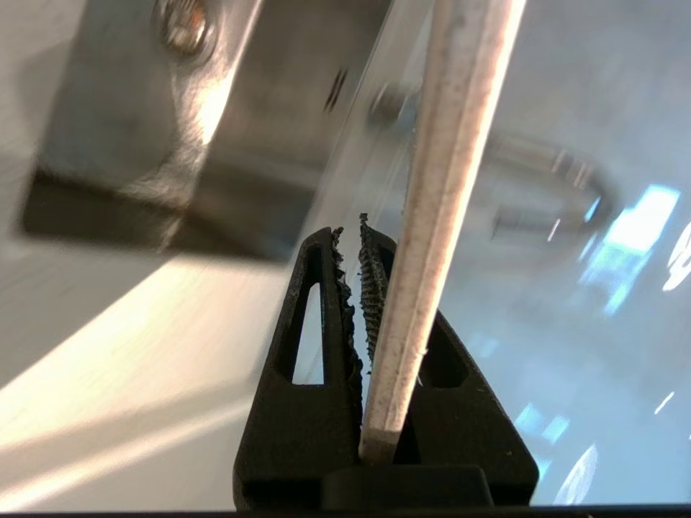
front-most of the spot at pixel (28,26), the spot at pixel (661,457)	spot at pixel (28,26)
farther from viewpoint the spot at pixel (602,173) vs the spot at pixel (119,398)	spot at pixel (602,173)
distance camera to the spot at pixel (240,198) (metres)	0.645
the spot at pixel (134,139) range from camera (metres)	0.568
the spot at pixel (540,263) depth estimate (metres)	0.639
